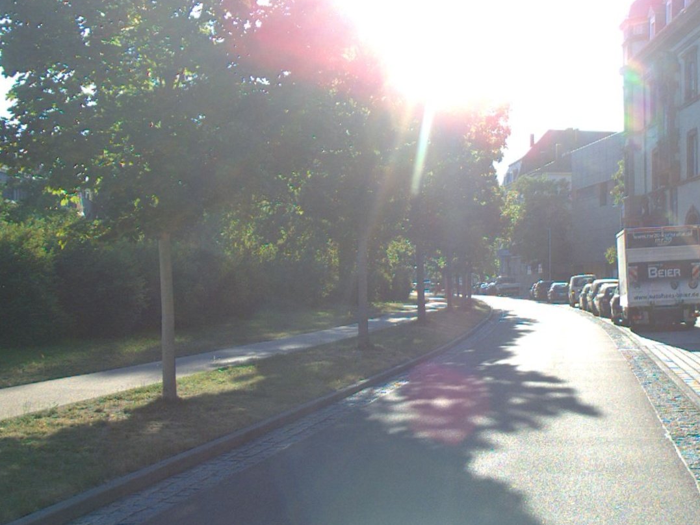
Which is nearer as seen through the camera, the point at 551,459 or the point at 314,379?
the point at 551,459

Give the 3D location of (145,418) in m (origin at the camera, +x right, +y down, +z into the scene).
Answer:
(-2.26, 1.65, 11.98)

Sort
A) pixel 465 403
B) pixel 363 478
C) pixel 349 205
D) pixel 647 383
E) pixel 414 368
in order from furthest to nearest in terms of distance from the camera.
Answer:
pixel 349 205 > pixel 414 368 > pixel 647 383 > pixel 465 403 > pixel 363 478

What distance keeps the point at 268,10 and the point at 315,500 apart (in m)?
5.19

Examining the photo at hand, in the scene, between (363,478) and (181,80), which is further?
(181,80)

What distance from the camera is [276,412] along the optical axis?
1253 cm

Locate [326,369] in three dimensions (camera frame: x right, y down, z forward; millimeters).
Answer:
(-402, 1772, 18388)

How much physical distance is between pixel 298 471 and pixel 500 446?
79.5 inches

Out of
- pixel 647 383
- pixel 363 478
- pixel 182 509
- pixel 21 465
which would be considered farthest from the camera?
pixel 647 383

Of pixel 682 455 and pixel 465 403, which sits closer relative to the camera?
pixel 682 455

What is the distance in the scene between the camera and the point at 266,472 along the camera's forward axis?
8.90 meters

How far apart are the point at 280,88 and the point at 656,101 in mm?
53927

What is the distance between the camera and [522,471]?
8.46 meters

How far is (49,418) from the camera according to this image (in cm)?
1203

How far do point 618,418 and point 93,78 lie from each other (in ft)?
22.0

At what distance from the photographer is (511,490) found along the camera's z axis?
24.6 feet

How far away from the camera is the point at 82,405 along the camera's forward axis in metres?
13.2

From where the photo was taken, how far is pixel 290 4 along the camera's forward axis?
10646 millimetres

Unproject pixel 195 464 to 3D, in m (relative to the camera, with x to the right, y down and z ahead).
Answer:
(-1.34, 1.68, 9.36)

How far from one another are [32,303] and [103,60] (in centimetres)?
1033

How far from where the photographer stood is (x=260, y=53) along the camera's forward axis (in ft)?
35.3

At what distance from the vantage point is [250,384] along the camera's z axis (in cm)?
1563

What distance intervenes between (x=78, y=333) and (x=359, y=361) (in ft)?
24.0
